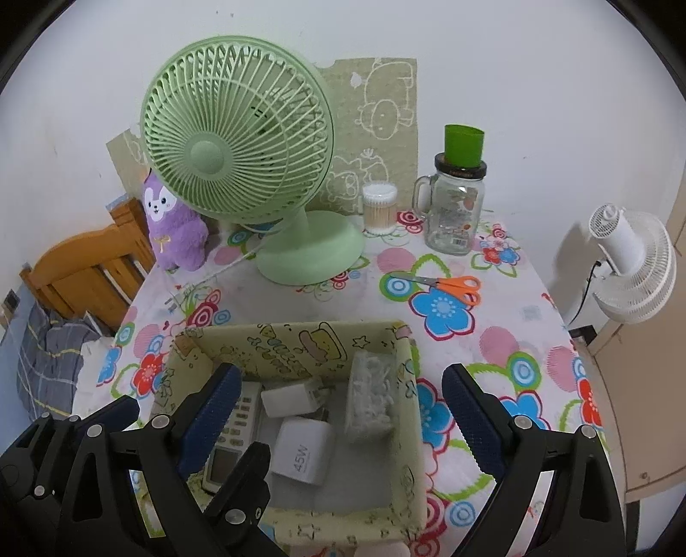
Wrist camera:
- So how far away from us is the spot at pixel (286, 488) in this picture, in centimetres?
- 18.8 centimetres
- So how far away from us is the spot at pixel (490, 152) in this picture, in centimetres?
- 38.3 centimetres
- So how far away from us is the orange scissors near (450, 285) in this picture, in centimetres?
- 33.6 centimetres
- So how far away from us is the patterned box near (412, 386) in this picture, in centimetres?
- 15.7 centimetres
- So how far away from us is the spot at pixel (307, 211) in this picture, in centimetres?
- 48.3 centimetres
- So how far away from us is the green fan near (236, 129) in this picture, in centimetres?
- 17.1 centimetres
